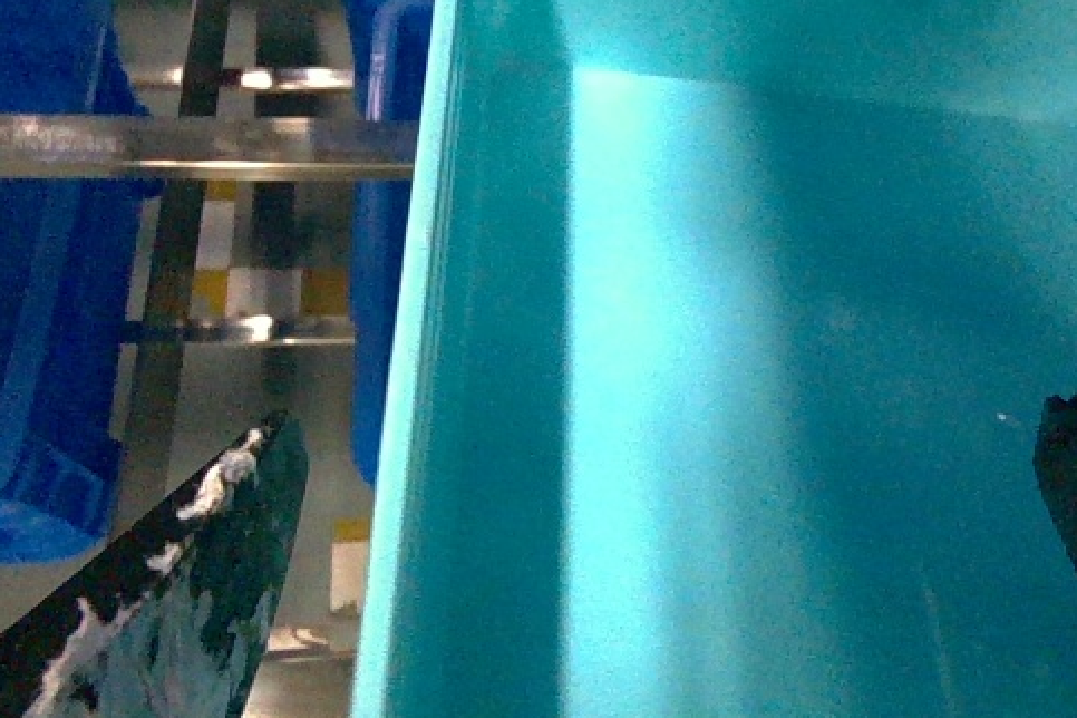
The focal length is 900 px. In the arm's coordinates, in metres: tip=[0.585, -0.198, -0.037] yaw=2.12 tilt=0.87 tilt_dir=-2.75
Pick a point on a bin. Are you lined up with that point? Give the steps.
Bin: at (859, 125)
Spot straight below the gripper: (541, 493)
Offset right in the picture ≈ 0.112 m
Offset up in the picture ≈ 0.120 m
Picture right, in the arm's axes = (cos(yaw), sin(yaw)) = (cos(2.12), sin(2.12)) = (-0.522, 0.853)
Picture up, in the arm's axes = (-sin(yaw), cos(yaw)) = (-0.853, -0.522)
Move = offset right * picture right + offset up * picture up = 0.112 * (-0.522, 0.853) + 0.120 * (-0.853, -0.522) = (-0.161, 0.033) m
New position = tip + move = (0.585, -0.198) + (-0.161, 0.033) = (0.424, -0.165) m
Distance to move = sqrt((-0.161)^2 + 0.033^2) = 0.164 m
Lined up (within 0.02 m)? 0.164 >= 0.02, so no
